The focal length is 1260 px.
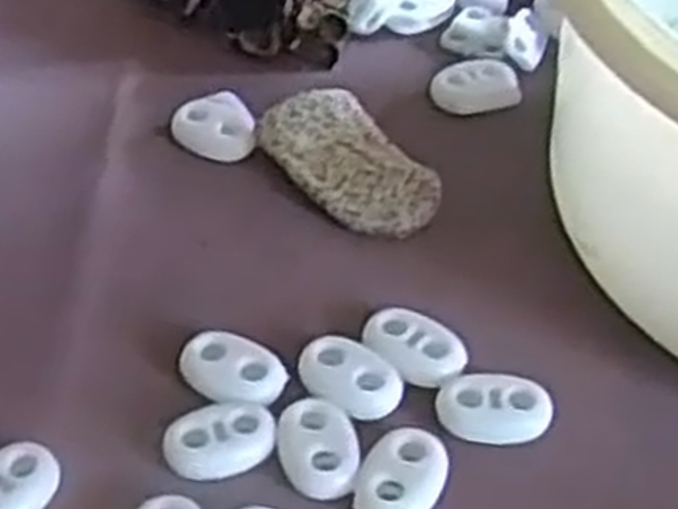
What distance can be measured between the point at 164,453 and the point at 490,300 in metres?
0.08

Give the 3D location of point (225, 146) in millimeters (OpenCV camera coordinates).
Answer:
(-28, -27, 311)

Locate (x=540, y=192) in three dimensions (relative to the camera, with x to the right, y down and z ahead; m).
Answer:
(0.047, -0.015, 0.302)

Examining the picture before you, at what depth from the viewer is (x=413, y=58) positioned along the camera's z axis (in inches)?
13.61

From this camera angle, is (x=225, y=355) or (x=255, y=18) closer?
(x=225, y=355)

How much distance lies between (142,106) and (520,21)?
0.10 metres

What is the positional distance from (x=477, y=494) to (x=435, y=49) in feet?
0.48

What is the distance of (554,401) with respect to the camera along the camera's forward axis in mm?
255

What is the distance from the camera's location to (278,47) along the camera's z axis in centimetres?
33.9

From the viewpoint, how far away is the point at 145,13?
35.4 cm

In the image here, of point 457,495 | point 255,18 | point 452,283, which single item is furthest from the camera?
point 255,18

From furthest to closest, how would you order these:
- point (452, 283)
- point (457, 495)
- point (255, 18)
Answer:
point (255, 18) → point (452, 283) → point (457, 495)

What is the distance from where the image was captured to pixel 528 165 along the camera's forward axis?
0.31 m

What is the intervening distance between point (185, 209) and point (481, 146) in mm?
76

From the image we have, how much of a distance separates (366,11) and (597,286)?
0.367 feet

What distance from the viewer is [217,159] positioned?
1.024 ft

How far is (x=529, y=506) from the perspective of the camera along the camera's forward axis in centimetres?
24.2

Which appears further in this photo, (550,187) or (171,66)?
(171,66)

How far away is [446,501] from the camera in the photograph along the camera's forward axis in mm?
241

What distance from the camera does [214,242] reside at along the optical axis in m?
0.29

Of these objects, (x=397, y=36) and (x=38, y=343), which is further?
(x=397, y=36)

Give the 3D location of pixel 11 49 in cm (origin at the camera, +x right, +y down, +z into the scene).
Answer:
(-9.0, -5.6, 34.1)
